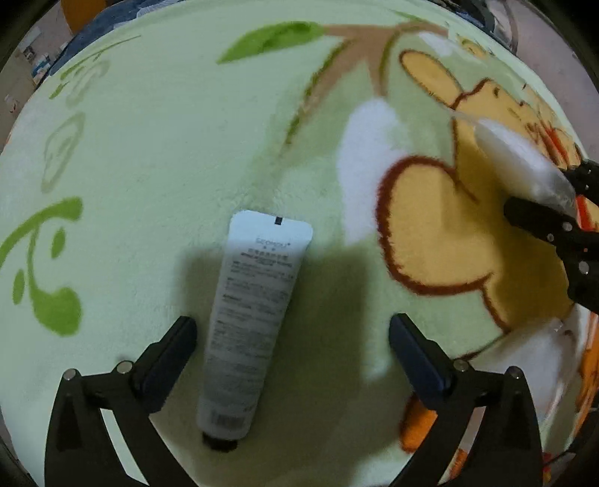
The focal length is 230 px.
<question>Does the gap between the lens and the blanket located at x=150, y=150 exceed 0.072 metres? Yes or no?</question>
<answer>yes</answer>
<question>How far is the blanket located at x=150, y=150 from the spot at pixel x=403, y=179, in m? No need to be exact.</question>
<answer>about 0.13 metres</answer>
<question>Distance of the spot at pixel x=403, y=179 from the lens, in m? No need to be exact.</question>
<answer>about 0.10 metres</answer>
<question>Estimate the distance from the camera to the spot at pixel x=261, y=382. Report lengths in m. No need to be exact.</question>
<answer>about 0.08 metres</answer>
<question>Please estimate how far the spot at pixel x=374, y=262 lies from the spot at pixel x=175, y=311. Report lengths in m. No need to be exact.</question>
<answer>about 0.09 metres</answer>
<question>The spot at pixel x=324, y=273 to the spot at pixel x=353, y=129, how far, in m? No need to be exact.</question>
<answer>about 0.08 metres</answer>
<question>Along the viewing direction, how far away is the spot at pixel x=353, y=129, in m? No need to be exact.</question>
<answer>about 0.10 metres</answer>
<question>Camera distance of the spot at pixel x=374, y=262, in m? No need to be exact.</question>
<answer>about 0.09 metres</answer>
